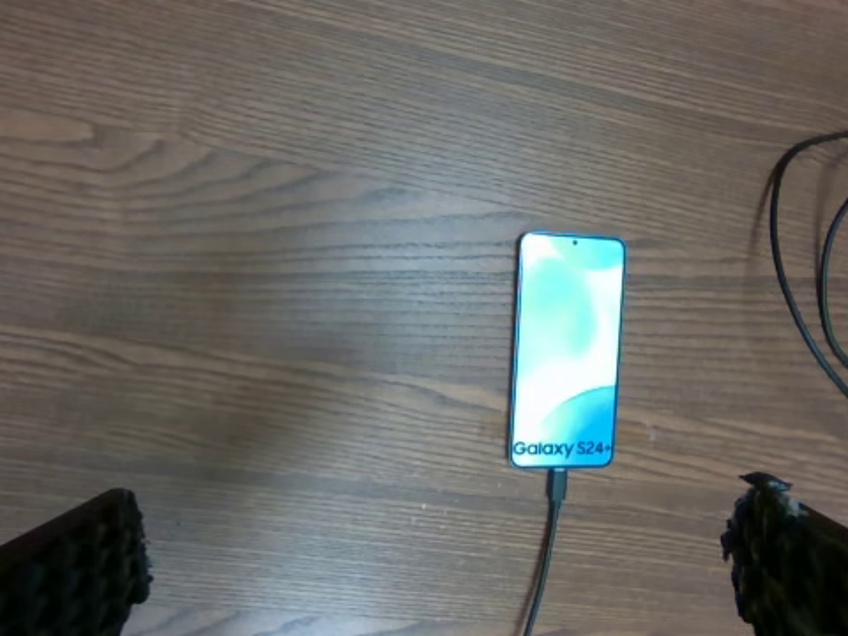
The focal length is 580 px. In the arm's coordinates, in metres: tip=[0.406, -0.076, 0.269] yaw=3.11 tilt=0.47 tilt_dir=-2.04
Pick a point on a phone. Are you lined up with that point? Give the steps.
Phone: at (571, 265)
Spot straight below the gripper: (329, 357)
Gap right in the image ≈ 0.158 m
Gap up in the image ≈ 0.060 m
Image right, in the arm's axes = (cos(yaw), sin(yaw)) = (cos(3.11), sin(3.11)) = (-1.000, 0.032)
Image up, in the arm's axes = (-sin(yaw), cos(yaw)) = (-0.032, -1.000)
Move = gap right × image right + gap up × image up = 0.158 × (-1.000, 0.032) + 0.060 × (-0.032, -1.000) = (-0.160, -0.055) m
Goal = tip + move = (0.406, -0.076) + (-0.160, -0.055) = (0.246, -0.131) m
Length of the move = √((-0.160)² + (-0.055)²) = 0.169 m
Lined up (within 0.02 m)? 0.169 ≥ 0.02, so no
